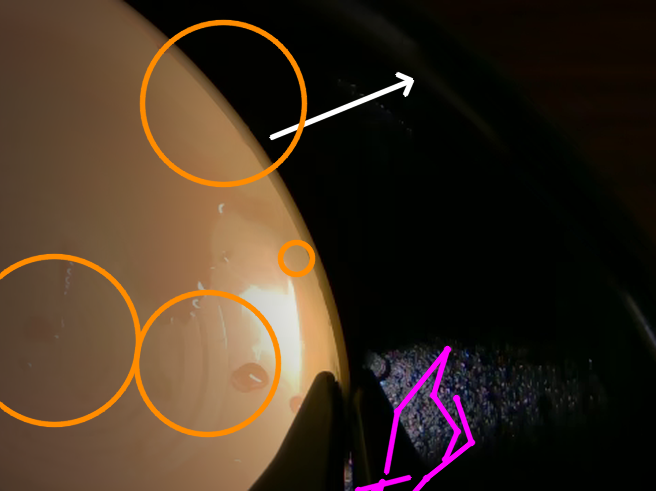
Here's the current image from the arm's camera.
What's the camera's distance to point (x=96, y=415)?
about 0.129 m
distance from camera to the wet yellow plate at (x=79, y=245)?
about 0.114 m
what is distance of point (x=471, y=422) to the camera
about 0.105 m
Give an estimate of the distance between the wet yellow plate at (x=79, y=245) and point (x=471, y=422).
about 0.106 m
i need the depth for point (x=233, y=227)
about 0.101 m
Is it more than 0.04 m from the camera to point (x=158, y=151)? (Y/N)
Y
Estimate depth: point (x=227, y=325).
about 0.108 m
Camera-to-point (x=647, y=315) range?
about 0.086 m
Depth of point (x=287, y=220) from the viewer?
about 0.097 m
